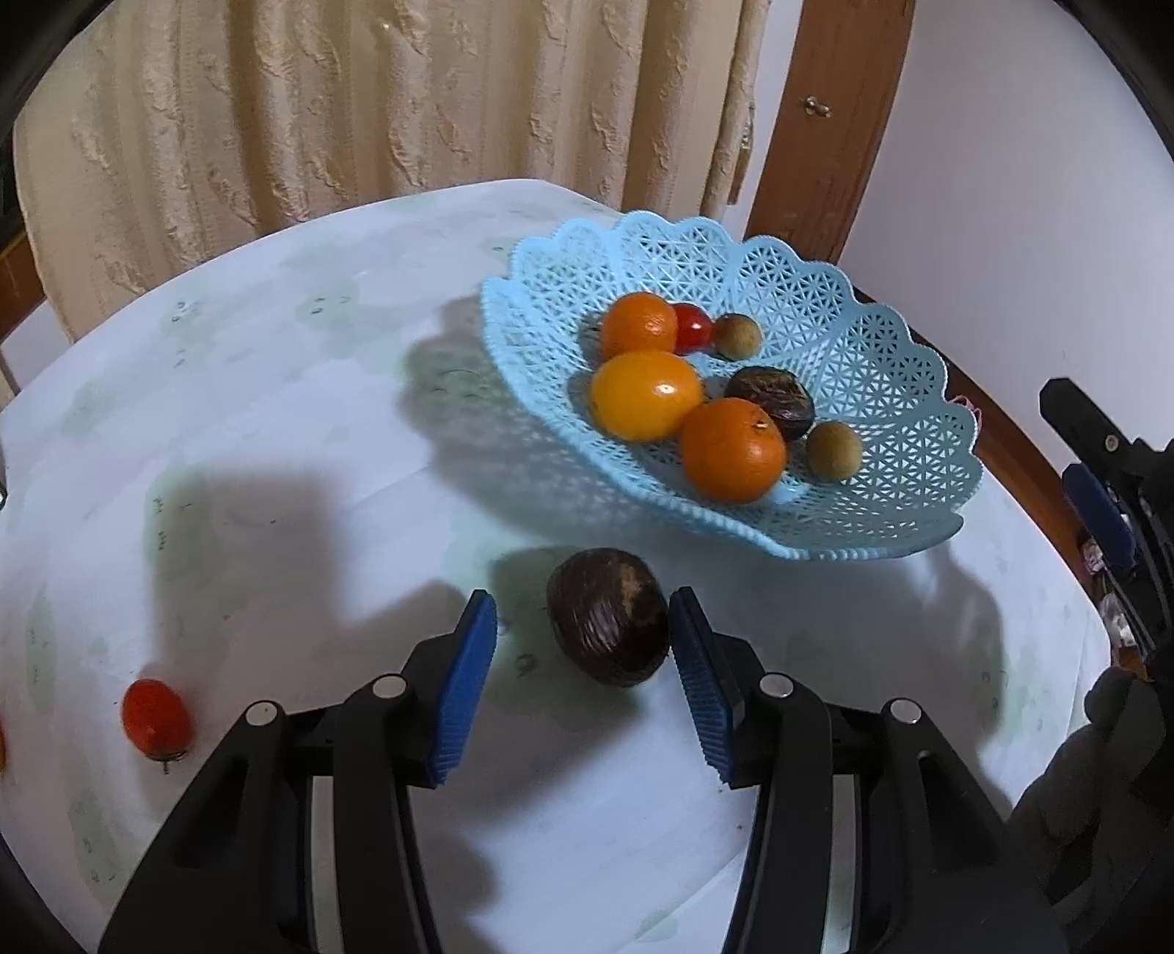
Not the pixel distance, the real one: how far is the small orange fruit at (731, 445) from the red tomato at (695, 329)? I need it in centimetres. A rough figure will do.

9 cm.

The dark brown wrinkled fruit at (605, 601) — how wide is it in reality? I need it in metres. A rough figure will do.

0.03 m.

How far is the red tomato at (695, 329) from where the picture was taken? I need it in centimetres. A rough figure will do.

21 cm.

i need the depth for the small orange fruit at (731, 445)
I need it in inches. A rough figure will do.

6 in.

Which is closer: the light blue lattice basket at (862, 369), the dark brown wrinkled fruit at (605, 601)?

The dark brown wrinkled fruit.

